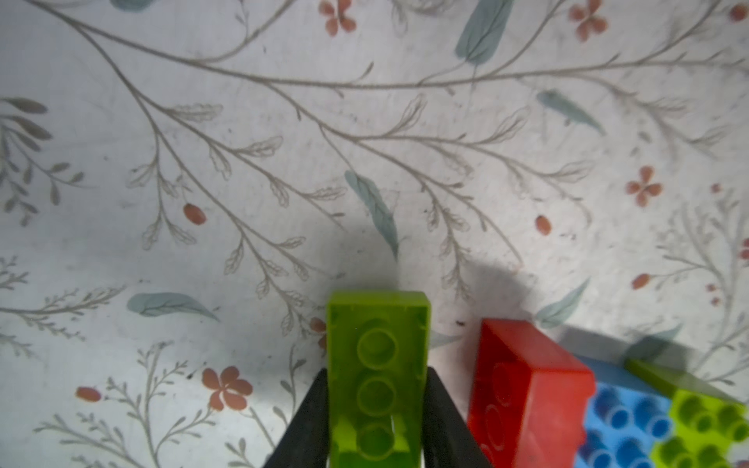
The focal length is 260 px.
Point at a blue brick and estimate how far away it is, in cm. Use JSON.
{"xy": [628, 421], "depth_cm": 8.8}
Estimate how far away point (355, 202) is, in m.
0.095
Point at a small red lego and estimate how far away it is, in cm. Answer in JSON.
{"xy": [534, 387], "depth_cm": 7.5}
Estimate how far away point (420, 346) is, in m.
0.084
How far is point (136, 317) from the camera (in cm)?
9.6
